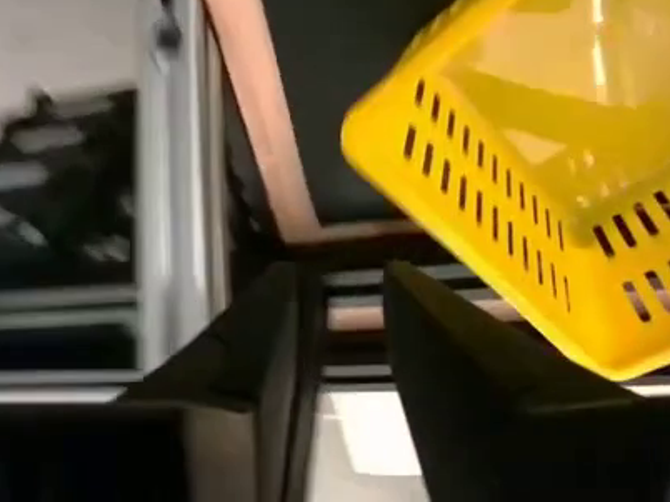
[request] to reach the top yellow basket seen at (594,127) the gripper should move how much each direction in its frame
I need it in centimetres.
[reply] 8.6 centimeters to the right, 1.5 centimeters up and 8.1 centimeters forward
